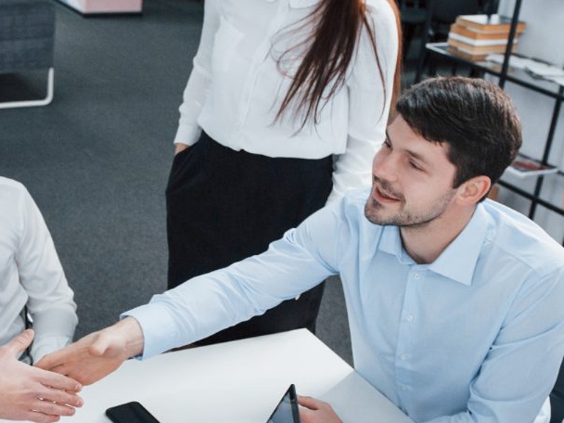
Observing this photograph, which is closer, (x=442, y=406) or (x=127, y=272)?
(x=442, y=406)

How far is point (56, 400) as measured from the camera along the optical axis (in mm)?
1728

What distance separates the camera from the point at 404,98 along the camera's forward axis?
2.06 meters

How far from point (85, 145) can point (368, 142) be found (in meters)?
3.48

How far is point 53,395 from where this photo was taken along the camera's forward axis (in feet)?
5.62

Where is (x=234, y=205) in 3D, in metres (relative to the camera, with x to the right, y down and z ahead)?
(-0.14, -0.02, 2.71)

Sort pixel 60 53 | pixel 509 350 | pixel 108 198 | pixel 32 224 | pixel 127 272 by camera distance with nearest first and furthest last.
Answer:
pixel 509 350
pixel 32 224
pixel 127 272
pixel 108 198
pixel 60 53

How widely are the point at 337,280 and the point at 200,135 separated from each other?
193 centimetres

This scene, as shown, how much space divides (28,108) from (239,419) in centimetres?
486

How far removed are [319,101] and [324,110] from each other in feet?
0.12

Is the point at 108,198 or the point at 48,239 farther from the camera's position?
the point at 108,198

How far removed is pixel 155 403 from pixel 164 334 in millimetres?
182

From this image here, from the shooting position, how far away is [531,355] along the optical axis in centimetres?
198

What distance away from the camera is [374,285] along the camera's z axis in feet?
7.17

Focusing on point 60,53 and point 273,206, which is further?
point 60,53

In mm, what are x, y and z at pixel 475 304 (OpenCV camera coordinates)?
(395, 197, 2047)

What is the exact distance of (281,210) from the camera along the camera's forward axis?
2.69m

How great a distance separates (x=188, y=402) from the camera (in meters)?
1.95

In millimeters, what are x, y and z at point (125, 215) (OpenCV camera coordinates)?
(-806, 18, 4840)

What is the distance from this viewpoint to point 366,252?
7.15 ft

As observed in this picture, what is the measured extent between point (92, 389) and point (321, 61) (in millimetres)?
1060

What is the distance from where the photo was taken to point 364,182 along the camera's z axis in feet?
8.73

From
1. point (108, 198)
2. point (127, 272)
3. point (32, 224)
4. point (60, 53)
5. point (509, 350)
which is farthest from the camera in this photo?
point (60, 53)
